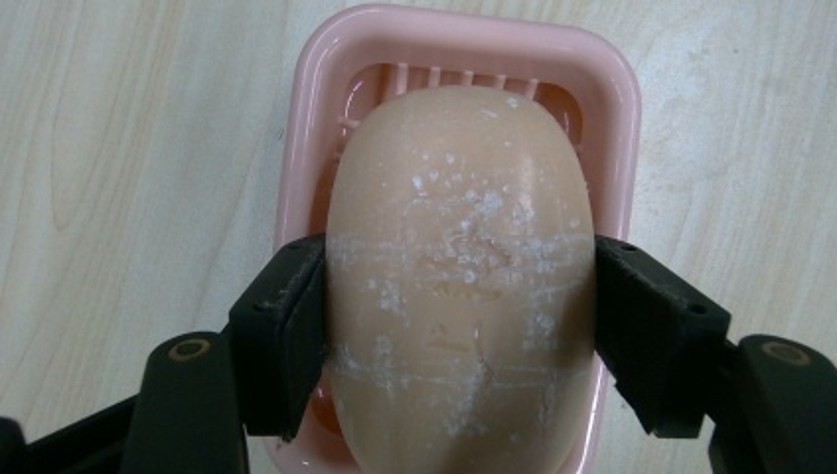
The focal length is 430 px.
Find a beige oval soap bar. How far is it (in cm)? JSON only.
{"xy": [460, 241], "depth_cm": 7.5}
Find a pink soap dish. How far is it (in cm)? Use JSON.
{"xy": [387, 50], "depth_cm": 11.0}
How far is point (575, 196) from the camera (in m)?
0.081
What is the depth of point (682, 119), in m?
0.135
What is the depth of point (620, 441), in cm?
13.7
